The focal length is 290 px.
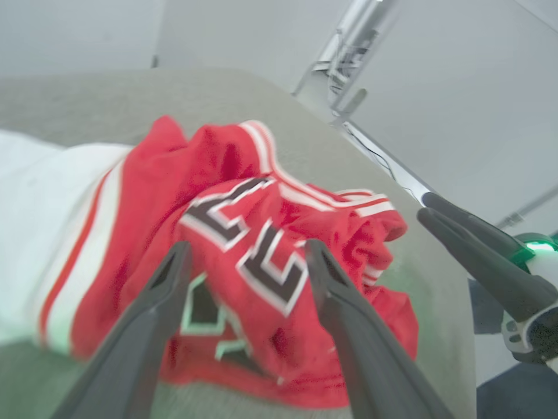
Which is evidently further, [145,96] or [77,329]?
[145,96]

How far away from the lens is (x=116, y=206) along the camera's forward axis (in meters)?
0.132

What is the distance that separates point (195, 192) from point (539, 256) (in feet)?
0.740

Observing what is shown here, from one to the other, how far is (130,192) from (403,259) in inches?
12.23

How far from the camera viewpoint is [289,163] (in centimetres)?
33.7

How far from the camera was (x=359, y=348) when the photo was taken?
2.66 inches

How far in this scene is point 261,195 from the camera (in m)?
0.148

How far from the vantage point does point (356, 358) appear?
6.7 centimetres

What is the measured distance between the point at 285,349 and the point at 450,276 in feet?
1.147

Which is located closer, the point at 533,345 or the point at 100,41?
the point at 533,345

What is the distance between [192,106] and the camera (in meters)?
0.322

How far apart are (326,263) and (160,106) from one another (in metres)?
0.266

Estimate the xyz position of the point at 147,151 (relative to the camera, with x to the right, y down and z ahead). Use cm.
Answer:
(-7.3, -3.3, 15.3)

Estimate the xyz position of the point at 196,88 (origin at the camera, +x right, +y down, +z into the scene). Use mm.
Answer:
(-107, -158, 367)

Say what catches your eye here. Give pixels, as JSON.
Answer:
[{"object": "garment", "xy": [229, 174]}]

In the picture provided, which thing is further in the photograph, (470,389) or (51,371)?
(470,389)

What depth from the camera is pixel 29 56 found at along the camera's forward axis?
335 millimetres

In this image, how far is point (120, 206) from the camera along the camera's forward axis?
0.436ft
